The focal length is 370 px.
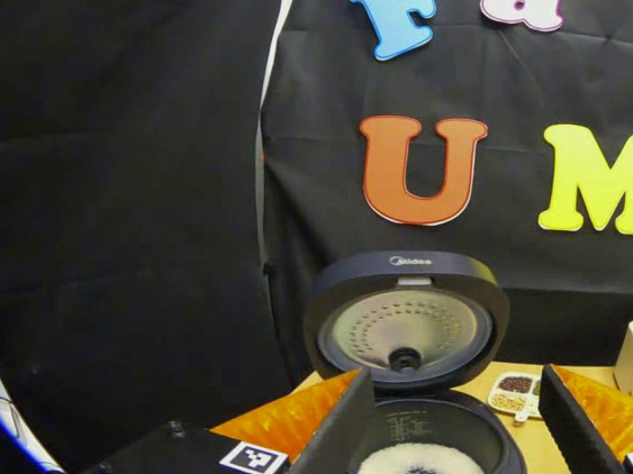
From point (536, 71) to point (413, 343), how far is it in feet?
2.553

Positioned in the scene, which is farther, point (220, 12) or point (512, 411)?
point (220, 12)

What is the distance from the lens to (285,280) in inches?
41.37

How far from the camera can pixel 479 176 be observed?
0.774 m

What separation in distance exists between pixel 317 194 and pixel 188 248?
0.375 metres

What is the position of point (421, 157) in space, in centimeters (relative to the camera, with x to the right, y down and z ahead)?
(24.9, -22.1, 83.1)

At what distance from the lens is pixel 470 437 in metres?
0.374

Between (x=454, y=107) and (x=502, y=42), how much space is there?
0.792ft

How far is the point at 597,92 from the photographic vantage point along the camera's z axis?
23.38 inches

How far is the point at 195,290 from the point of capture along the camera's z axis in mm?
871

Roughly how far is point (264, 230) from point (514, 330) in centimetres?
73.2

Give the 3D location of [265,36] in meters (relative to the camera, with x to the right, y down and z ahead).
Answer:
(-0.205, -0.610, 0.870)

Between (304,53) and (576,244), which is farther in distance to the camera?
(304,53)

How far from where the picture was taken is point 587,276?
2.173 feet

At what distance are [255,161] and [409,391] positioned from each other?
0.774 meters

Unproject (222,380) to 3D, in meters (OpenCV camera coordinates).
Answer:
(-0.310, 0.444, 0.938)

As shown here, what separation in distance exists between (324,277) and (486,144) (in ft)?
2.108

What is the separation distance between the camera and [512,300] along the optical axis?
755 mm

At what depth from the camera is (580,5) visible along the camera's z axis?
0.560 meters

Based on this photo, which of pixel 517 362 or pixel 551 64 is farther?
pixel 517 362

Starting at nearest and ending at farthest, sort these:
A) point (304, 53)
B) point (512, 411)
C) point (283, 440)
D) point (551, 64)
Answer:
point (283, 440) < point (512, 411) < point (551, 64) < point (304, 53)

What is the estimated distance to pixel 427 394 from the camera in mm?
421

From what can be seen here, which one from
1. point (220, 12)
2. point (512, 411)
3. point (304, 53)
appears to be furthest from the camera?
point (304, 53)
